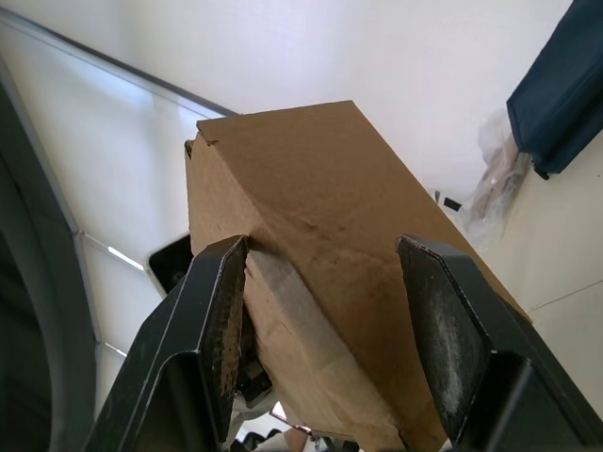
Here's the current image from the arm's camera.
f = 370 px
> Where along the depth axis is the box at (319, 208), counting from the camera? No need to be exact. Spell it out.
One hundred nine millimetres
> Guess how far point (323, 282) is from the lens. No need to be exact. Spell it out.
Ninety-five millimetres
> What depth would a depth sensor at the camera report for point (277, 293)? No need to be exact. Spell it out.
One hundred eight millimetres
> which one closer to camera, point (448, 411) or point (339, 381)?
Point (448, 411)
> Who's closer to the camera, point (280, 361) or point (385, 264)?
Point (385, 264)
> Tell me the distance between the camera and point (446, 322). No need to be exact. Spell it out.
Seventy-two millimetres
